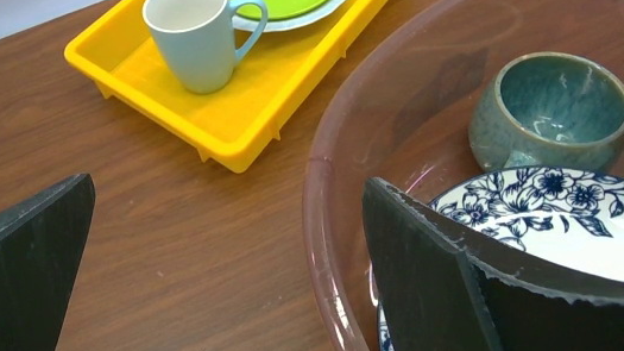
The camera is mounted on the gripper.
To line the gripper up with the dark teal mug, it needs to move 27 centimeters right.
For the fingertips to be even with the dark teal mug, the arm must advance 19 centimeters.
